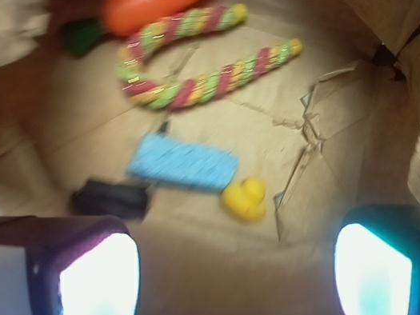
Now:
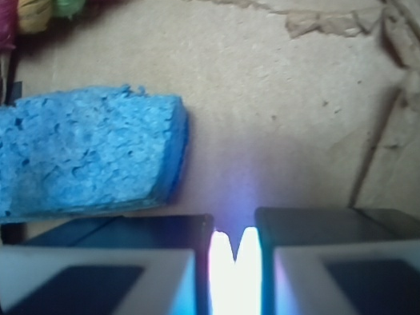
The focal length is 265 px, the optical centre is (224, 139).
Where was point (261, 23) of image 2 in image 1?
[264, 118]
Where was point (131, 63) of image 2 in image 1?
[215, 123]
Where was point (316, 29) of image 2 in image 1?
[282, 124]
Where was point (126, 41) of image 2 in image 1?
[215, 115]
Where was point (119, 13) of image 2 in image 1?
[214, 104]
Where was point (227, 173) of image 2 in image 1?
[245, 169]
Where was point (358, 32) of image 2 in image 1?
[295, 128]
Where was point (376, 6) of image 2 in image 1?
[302, 121]
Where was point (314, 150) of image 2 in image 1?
[276, 165]
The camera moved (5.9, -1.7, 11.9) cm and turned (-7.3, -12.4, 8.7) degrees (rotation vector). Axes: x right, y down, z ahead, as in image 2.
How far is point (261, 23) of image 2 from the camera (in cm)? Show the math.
Same point in image 1: (264, 118)
Lens distortion: small
Without the rotation = (264, 118) rotated by (7.3, 12.4, -8.7) degrees = (320, 70)
Parallax in x = 320 - 261 = 59 px
Pixels from centre = 320 - 224 = 96 px
Depth = (focal length × move right - pixels from centre × move ahead) / parallax = (265 × 5.9 - 96 × 11.9) / 59 = (1563.5 - 1142.4) / 59 = 421.1 / 59 = 7.1 cm
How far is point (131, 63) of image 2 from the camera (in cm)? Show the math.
Same point in image 1: (215, 123)
Lens distortion: small
Without the rotation = (215, 123) rotated by (7.3, 12.4, -8.7) degrees = (268, 85)
Parallax in x = 268 - 131 = 137 px
Pixels from centre = 268 - 224 = 44 px
Depth = (focal length × move right - pixels from centre × move ahead) / parallax = (265 × 5.9 - 44 × 11.9) / 137 = (1563.5 - 523.6) / 137 = 1039.9 / 137 = 7.6 cm
